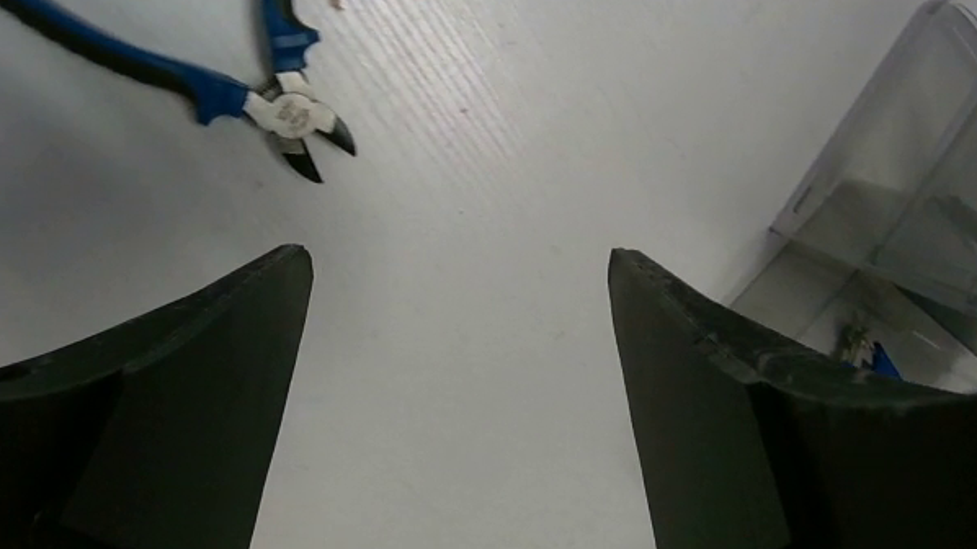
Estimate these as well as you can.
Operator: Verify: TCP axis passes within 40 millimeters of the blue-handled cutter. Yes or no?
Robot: no
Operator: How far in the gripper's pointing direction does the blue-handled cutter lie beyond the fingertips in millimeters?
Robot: 96
